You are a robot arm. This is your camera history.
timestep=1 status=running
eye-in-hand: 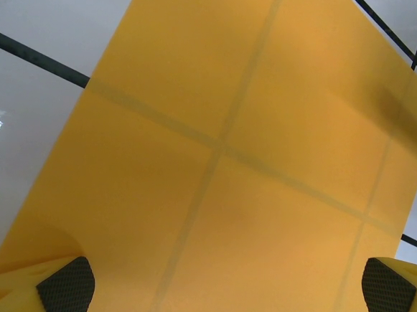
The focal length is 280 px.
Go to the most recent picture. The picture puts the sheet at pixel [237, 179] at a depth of 11.8 cm.
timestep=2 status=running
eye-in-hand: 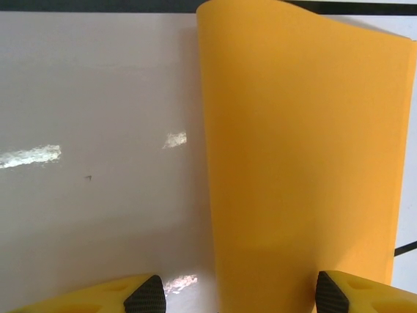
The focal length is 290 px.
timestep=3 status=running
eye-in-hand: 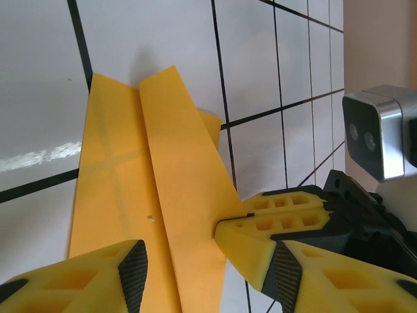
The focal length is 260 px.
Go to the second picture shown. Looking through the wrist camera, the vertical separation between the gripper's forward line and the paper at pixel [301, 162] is 3.8 cm up.
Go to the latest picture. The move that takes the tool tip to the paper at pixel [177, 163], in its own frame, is 1.8 cm to the left, 0.7 cm up and 5.4 cm forward.
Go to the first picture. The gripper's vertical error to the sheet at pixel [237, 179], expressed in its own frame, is 1.5 cm up.
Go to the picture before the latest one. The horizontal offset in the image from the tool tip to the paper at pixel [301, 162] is 1.9 cm to the right.
